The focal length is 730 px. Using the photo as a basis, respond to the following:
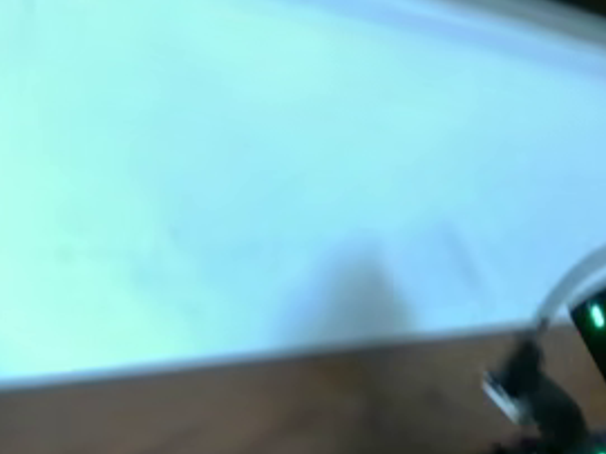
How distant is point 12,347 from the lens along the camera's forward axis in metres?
0.556

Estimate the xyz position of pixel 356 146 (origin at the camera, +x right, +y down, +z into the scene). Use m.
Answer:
(0.042, -0.060, 0.549)

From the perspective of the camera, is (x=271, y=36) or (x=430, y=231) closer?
(x=271, y=36)

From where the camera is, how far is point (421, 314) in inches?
30.79

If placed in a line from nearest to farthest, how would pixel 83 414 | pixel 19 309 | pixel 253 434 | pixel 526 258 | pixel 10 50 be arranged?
pixel 10 50, pixel 19 309, pixel 83 414, pixel 253 434, pixel 526 258

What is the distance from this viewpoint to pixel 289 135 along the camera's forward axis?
1.684 feet

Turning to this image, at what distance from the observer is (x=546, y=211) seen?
0.739 m

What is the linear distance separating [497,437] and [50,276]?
0.481m

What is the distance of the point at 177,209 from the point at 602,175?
45.3cm

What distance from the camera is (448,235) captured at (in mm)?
692

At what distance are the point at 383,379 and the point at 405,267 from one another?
13.0cm

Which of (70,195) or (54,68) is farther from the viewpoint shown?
(70,195)

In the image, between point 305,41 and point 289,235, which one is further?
point 289,235

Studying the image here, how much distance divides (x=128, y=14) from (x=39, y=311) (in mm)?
238

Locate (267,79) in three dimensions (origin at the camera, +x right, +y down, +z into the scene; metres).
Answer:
(-0.020, -0.092, 0.472)

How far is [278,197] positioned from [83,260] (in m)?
0.143

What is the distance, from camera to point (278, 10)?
440 millimetres

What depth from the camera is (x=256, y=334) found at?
2.225 feet

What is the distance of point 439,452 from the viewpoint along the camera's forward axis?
69.7cm

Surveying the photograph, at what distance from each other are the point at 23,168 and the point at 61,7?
0.105 m

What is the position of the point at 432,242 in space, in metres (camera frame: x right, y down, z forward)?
(0.126, 0.015, 0.691)

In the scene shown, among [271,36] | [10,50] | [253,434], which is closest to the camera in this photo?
[10,50]

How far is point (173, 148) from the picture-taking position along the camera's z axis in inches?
18.94
